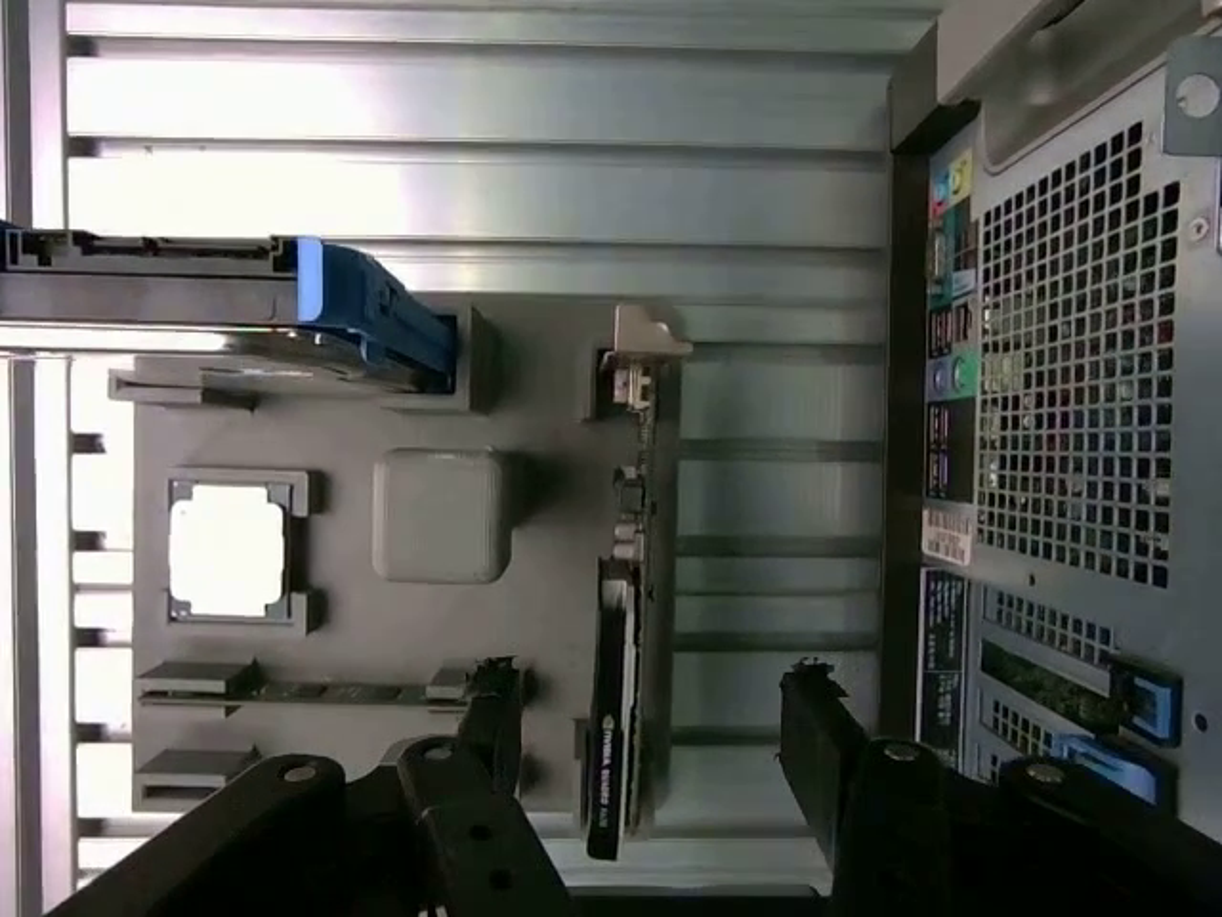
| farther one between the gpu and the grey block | the gpu |
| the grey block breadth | 2.9 centimeters |
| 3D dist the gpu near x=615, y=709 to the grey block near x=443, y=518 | 10.0 centimeters |
